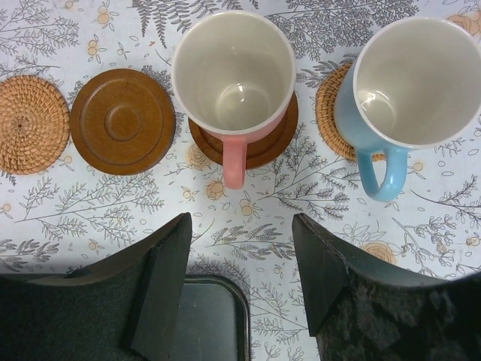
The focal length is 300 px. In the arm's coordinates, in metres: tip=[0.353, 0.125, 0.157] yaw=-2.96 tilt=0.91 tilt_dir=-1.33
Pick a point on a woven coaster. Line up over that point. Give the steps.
Woven coaster: at (34, 110)
Spot straight below the gripper: (255, 207)
Error right in the image ≈ -0.237 m
Error up in the image ≈ 0.105 m
Image right, in the arm's axes = (cos(yaw), sin(yaw)) = (cos(-2.96), sin(-2.96)) = (-0.984, -0.181)
Image up, in the arm's axes = (-sin(yaw), cos(yaw)) = (0.181, -0.984)
Move = error right × image right + error up × image up = -0.237 × (-0.984, -0.181) + 0.105 × (0.181, -0.984) = (0.252, -0.060) m
Target = tip + move = (0.353, 0.125) + (0.252, -0.060) = (0.605, 0.065) m
Length of the move = √(0.252² + (-0.060)²) = 0.259 m
Already lined up (within 0.02 m)? 0.259 ≥ 0.02, so no
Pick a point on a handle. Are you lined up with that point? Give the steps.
Handle: at (234, 157)
Spot straight below the gripper: (255, 207)
Error right in the image ≈ -0.009 m
Error up in the image ≈ 0.038 m
Image right, in the arm's axes = (cos(yaw), sin(yaw)) = (cos(-2.96), sin(-2.96)) = (-0.984, -0.181)
Image up, in the arm's axes = (-sin(yaw), cos(yaw)) = (0.181, -0.984)
Move = error right × image right + error up × image up = -0.009 × (-0.984, -0.181) + 0.038 × (0.181, -0.984) = (0.016, -0.036) m
Target = tip + move = (0.353, 0.125) + (0.016, -0.036) = (0.369, 0.089) m
Length of the move = √(0.016² + (-0.036)²) = 0.039 m
Lined up (within 0.02 m)? 0.039 ≥ 0.02, so no
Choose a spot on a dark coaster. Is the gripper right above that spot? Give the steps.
Dark coaster: at (266, 150)
Spot straight below the gripper: (255, 207)
Error right in the image ≈ 0.011 m
Error up in the image ≈ 0.057 m
Image right, in the arm's axes = (cos(yaw), sin(yaw)) = (cos(-2.96), sin(-2.96)) = (-0.984, -0.181)
Image up, in the arm's axes = (-sin(yaw), cos(yaw)) = (0.181, -0.984)
Move = error right × image right + error up × image up = 0.011 × (-0.984, -0.181) + 0.057 × (0.181, -0.984) = (-0.001, -0.058) m
Target = tip + move = (0.353, 0.125) + (-0.001, -0.058) = (0.352, 0.067) m
Length of the move = √((-0.001)² + (-0.058)²) = 0.058 m
Lined up (within 0.02 m)? 0.058 ≥ 0.02, so no
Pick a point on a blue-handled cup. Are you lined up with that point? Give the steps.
Blue-handled cup: at (408, 97)
Spot straight below the gripper: (255, 207)
Error right in the image ≈ 0.136 m
Error up in the image ≈ 0.097 m
Image right, in the arm's axes = (cos(yaw), sin(yaw)) = (cos(-2.96), sin(-2.96)) = (-0.984, -0.181)
Image up, in the arm's axes = (-sin(yaw), cos(yaw)) = (0.181, -0.984)
Move = error right × image right + error up × image up = 0.136 × (-0.984, -0.181) + 0.097 × (0.181, -0.984) = (-0.116, -0.120) m
Target = tip + move = (0.353, 0.125) + (-0.116, -0.120) = (0.237, 0.005) m
Length of the move = √((-0.116)² + (-0.120)²) = 0.167 m
Lined up (within 0.02 m)? 0.167 ≥ 0.02, so no
